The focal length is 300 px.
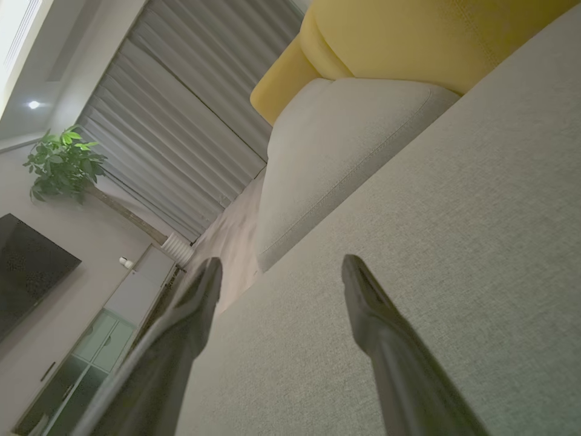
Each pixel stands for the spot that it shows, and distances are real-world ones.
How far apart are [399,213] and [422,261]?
7.9 cm

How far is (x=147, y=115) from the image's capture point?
3.681 metres

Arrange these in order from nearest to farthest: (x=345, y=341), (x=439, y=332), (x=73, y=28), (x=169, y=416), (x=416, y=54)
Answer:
1. (x=169, y=416)
2. (x=439, y=332)
3. (x=345, y=341)
4. (x=416, y=54)
5. (x=73, y=28)

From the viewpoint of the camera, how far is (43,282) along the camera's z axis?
230.2cm

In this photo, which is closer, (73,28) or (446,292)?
(446,292)

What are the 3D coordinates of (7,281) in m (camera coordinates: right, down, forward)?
(-2.160, 0.476, 2.099)

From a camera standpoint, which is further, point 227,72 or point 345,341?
point 227,72

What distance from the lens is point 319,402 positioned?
0.219 metres

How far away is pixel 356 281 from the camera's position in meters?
0.095

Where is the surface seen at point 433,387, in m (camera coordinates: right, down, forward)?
(0.030, 0.035, 0.060)

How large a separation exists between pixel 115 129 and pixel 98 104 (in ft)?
1.077

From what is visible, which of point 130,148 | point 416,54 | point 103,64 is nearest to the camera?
point 416,54

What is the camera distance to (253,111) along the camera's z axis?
3.694 metres

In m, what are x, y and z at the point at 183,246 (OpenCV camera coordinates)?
(-1.315, 0.347, 3.606)

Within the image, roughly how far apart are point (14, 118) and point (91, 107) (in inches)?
32.39

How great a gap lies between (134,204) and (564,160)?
436.0cm

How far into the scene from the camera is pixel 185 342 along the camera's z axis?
2.90 inches

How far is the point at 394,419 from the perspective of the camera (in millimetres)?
62

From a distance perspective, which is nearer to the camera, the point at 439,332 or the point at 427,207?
the point at 439,332

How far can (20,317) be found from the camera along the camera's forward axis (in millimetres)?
1998

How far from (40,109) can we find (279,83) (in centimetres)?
281.4

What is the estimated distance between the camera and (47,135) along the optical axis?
3.072 meters

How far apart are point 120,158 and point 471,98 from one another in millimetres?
4304
